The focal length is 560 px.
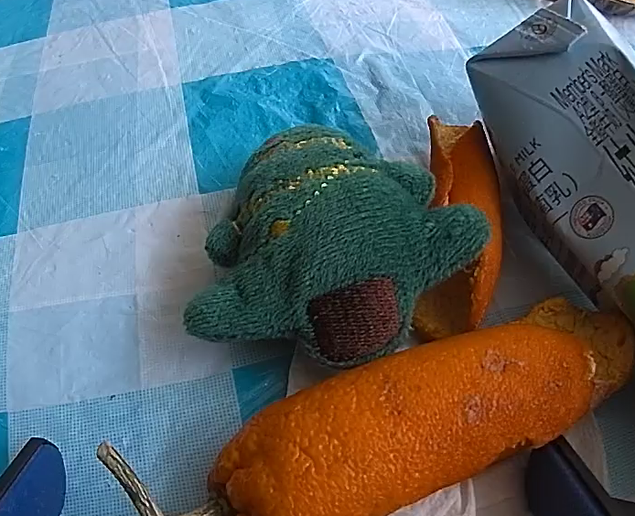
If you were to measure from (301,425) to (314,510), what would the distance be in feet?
0.049

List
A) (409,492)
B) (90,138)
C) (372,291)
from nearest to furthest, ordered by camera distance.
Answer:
(409,492), (372,291), (90,138)

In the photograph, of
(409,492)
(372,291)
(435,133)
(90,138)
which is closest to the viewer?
(409,492)

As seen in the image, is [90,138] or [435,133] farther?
[90,138]

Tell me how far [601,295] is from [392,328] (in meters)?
0.051

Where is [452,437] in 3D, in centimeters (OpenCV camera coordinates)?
(2.4, 3.1, 9.4)

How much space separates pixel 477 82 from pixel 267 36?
9.8cm

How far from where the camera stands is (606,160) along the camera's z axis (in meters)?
0.113

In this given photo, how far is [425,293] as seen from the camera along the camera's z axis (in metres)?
0.123

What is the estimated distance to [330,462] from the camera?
89mm

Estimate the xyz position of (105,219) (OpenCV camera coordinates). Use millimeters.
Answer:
(-59, -11, 151)

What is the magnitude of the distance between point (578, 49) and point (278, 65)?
0.109 meters

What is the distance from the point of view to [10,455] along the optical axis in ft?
0.356

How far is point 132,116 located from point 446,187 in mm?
106

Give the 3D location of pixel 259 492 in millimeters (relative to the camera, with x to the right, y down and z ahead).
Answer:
(-9, 39, 88)

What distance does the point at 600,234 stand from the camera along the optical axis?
115 mm

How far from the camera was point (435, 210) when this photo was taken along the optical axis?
0.391ft

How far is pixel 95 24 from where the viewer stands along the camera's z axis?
0.704 ft

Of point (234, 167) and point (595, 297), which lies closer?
point (595, 297)

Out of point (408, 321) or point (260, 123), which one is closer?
point (408, 321)

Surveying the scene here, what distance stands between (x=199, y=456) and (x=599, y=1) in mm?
258

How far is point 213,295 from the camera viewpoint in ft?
0.377

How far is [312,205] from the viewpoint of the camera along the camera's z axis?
4.65 inches
